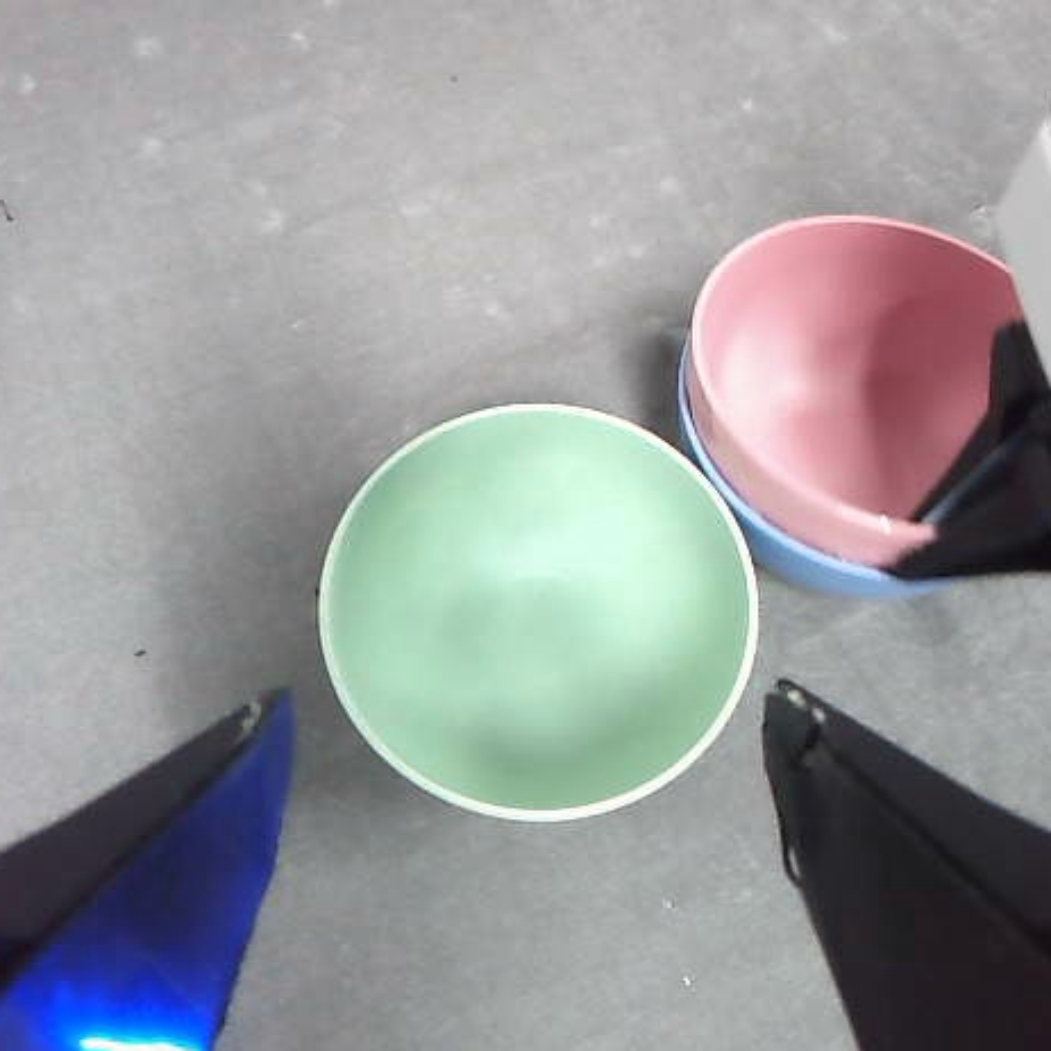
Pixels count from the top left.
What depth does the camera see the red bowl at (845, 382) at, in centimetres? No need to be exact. About 44 cm
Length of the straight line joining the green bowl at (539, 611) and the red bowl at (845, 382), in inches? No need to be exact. About 6 in
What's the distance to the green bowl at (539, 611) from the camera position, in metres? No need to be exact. About 0.42 m
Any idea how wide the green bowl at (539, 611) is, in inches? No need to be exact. About 6 in
